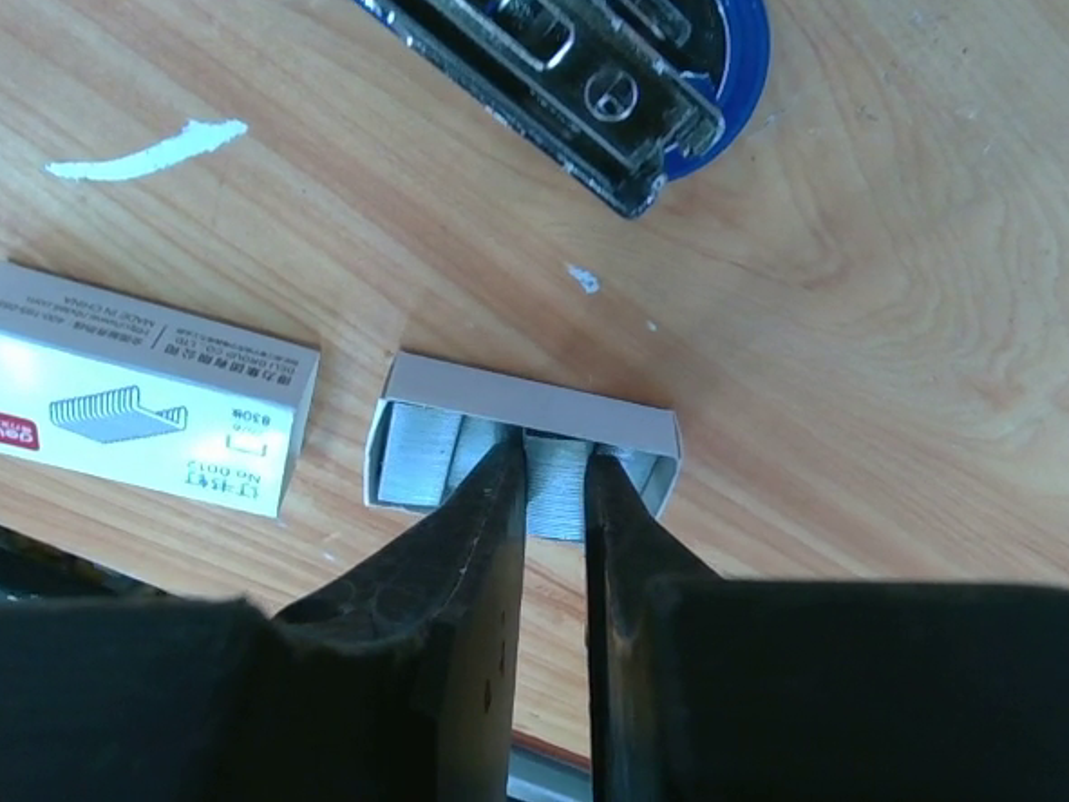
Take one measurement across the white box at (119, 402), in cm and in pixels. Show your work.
Physical size: about 3.3 cm
Opposite edges: (99, 475), (147, 302)
Size in the image = sqrt((147 - 99)^2 + (475 - 302)^2) = 180 px
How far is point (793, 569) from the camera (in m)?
0.19
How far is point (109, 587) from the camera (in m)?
0.20
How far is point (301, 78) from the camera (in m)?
0.11
